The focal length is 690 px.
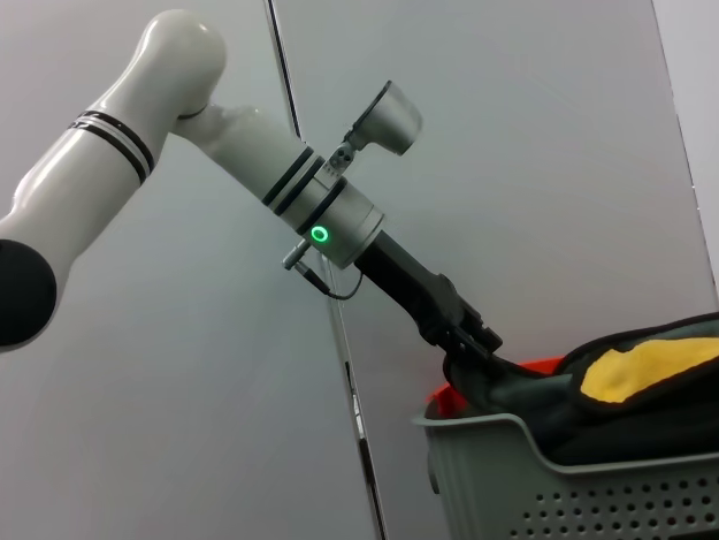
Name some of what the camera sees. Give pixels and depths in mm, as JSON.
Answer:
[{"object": "towel", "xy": [637, 369], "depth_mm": 462}, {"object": "box", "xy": [567, 488], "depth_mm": 425}]

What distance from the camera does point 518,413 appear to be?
0.47m

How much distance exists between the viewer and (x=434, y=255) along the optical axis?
71.5cm

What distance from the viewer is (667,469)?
0.40m

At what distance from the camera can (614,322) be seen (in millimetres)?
730

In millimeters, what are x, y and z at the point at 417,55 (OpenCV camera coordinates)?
(59, -221, 723)

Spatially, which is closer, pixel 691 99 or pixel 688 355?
pixel 688 355

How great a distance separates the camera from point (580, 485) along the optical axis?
0.42 m

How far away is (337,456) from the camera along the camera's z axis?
701mm

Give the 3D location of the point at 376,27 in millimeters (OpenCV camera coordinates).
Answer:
(18, -250, 721)

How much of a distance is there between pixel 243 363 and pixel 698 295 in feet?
1.58

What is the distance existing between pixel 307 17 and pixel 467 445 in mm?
474

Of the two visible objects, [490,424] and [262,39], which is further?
[262,39]

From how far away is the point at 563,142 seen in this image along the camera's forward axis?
0.73 m

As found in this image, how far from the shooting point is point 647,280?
736 millimetres

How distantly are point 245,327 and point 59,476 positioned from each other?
23.0 cm

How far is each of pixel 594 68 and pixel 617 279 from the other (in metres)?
0.22
